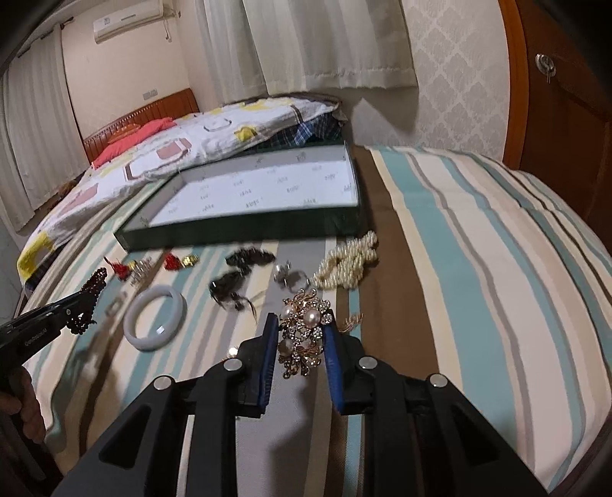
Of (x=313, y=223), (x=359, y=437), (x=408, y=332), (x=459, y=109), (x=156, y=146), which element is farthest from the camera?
(x=156, y=146)

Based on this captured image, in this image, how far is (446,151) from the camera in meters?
0.412

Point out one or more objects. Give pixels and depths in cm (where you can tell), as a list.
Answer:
- ring [287,277]
- pale jade bangle [153,344]
- pearl necklace [348,268]
- box [245,233]: 23.4 cm
- beads [96,281]

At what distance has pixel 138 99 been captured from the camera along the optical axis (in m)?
1.667

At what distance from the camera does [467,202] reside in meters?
0.237

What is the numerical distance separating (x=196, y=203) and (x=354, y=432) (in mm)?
361

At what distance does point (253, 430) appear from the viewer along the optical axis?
111mm

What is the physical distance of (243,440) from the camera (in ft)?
0.347

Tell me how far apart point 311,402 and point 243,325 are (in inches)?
3.06

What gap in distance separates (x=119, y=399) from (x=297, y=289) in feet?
0.600

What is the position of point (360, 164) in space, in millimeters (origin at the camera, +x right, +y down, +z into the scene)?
(98, -153, 336)

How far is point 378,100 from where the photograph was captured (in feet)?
2.384

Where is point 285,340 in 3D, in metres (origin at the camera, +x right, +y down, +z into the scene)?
(-0.006, 0.040, 0.116)

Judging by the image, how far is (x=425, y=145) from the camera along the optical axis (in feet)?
2.312

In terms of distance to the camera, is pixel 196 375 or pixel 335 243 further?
pixel 335 243

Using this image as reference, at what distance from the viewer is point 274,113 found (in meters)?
0.797

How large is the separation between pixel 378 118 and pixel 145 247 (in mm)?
935

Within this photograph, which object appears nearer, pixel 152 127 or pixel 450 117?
pixel 450 117
